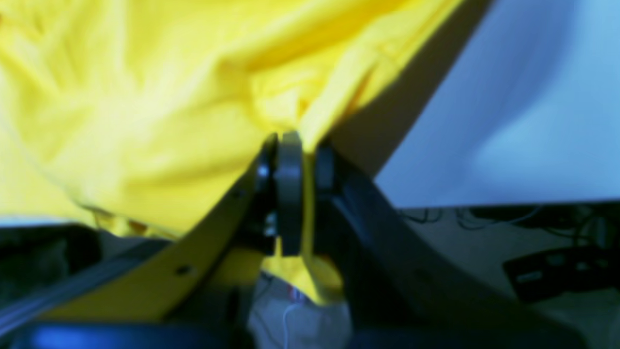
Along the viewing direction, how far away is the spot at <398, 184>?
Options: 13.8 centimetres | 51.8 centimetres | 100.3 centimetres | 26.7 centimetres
13.8 centimetres

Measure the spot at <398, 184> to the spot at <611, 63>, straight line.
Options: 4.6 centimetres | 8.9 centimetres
8.9 centimetres

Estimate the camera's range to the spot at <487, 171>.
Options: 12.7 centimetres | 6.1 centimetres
12.7 centimetres

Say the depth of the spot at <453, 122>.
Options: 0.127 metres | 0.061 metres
0.127 metres

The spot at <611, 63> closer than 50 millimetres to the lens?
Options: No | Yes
No

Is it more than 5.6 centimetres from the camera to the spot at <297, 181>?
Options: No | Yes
Yes

